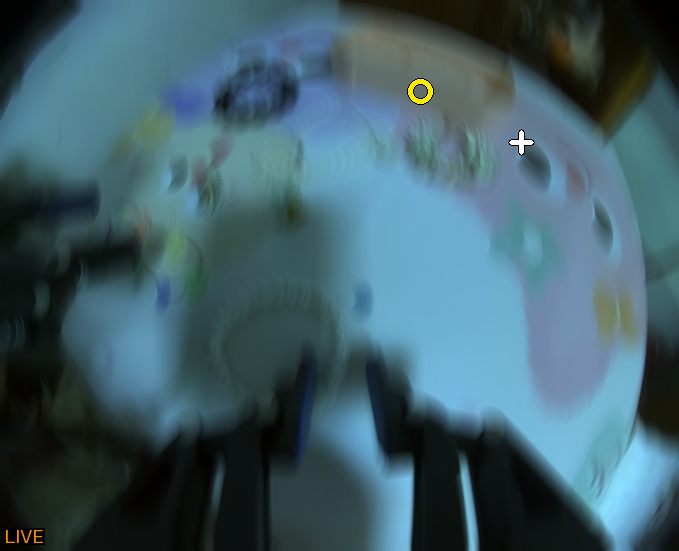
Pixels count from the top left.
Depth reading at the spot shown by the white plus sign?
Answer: 0.184 m.
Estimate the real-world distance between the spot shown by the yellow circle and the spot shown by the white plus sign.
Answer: 0.121 m.
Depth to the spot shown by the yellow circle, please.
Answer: 0.160 m.
